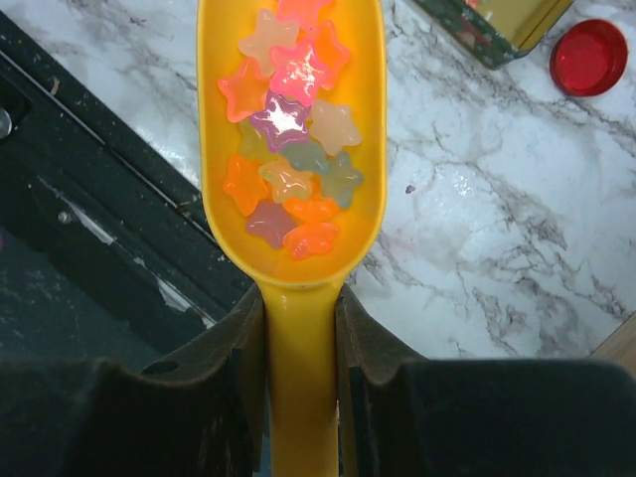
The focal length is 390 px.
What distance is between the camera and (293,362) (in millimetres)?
124

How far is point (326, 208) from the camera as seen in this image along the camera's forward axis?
0.440 ft

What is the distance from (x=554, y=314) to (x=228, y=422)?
0.418m

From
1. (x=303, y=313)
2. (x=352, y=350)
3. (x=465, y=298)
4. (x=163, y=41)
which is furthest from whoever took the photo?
(x=465, y=298)

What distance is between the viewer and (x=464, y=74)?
0.357 meters

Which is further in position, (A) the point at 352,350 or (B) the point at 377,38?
(B) the point at 377,38

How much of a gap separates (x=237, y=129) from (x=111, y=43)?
30.5 cm

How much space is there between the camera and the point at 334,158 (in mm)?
134

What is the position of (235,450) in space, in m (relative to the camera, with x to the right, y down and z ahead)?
(-0.017, 0.042, 0.078)

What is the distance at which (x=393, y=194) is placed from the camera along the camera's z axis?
1.231ft

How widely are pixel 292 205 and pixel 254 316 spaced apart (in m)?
0.042

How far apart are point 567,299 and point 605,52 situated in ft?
0.776

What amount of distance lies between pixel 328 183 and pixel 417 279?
0.915 feet

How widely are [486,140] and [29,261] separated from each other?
459 millimetres

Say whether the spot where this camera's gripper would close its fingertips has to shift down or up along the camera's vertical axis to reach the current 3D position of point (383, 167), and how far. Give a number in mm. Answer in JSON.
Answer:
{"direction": "up", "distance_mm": 44}

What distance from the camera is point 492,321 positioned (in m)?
0.399

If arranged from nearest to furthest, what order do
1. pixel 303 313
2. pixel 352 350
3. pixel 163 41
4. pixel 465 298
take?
pixel 352 350
pixel 303 313
pixel 163 41
pixel 465 298

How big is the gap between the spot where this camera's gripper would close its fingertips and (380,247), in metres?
0.244

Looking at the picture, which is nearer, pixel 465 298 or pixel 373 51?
pixel 373 51

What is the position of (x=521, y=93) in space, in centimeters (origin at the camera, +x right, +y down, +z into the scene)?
(18.7, -13.8, 36.0)

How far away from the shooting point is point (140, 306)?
0.389 meters

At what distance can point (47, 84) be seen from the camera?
35.7cm

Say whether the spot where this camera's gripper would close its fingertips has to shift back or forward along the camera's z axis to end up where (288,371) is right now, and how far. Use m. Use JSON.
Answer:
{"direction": "back", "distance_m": 0.025}

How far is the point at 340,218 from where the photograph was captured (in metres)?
0.133

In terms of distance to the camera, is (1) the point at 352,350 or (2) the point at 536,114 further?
(2) the point at 536,114

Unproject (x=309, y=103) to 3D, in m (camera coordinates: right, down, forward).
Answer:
(-0.004, -0.047, 0.132)

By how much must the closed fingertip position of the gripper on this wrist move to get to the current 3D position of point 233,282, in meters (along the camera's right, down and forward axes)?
(-0.082, 0.022, 0.241)
